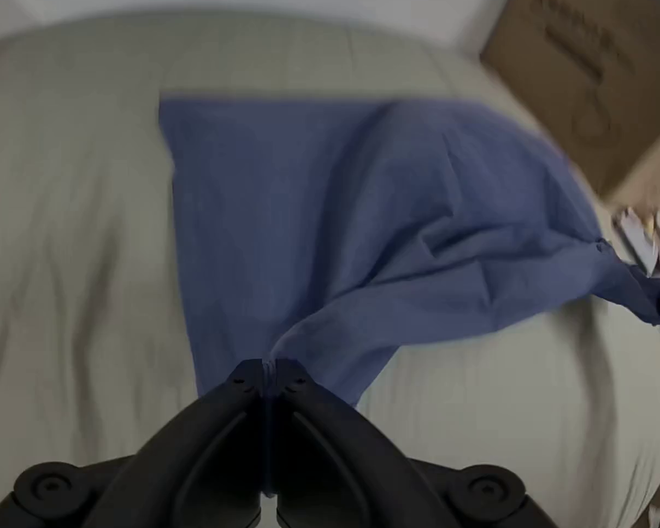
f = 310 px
How much farther off is the point at 398,73 than the point at 487,455? No need to be exact. That's about 10 in.
More than 10 in between the camera and the point at 125,342? No.
How much deeper does the point at 264,59 sit in the image than the point at 100,440? No need to be exact. by 10 in
What depth does the camera see the point at 417,93 at? No need to be exact. Depth: 17 in.
At what distance from the camera does the point at 471,455 appear? No need to be exact. Approximately 7 in.
Using depth, how far is the point at 398,73 from the point at 125,342? No need to be exact. It's about 21 in.
